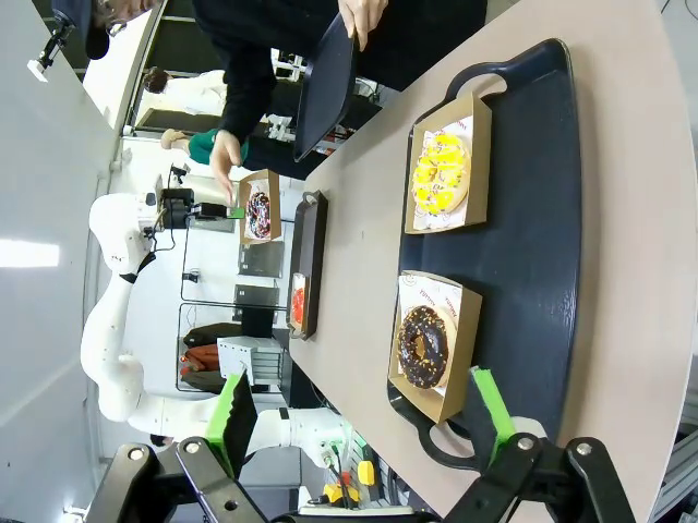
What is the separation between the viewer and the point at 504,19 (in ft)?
1.216

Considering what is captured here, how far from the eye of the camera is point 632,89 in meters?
0.225

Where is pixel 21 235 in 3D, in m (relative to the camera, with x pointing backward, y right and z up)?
(-2.068, -2.281, 0.244)

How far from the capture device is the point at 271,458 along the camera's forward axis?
4.191 meters

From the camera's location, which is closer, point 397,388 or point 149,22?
point 397,388

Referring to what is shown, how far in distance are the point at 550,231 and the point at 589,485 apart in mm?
265

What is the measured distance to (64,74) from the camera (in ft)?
7.354

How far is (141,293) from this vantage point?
12.861 ft

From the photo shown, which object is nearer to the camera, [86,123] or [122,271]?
[122,271]

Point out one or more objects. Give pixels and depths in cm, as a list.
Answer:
- boxed yellow donut (442, 178): 41.9 cm
- dark tray (534, 218): 32.4 cm

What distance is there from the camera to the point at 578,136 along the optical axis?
267 mm

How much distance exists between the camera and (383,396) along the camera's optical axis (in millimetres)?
590

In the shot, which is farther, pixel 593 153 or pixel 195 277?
pixel 195 277

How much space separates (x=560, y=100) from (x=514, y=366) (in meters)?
0.243

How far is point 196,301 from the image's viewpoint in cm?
412.9

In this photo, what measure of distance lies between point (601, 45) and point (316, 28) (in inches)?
23.07

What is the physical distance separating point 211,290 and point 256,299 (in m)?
0.532

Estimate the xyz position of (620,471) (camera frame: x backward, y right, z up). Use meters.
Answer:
(-0.211, 0.193, -0.144)
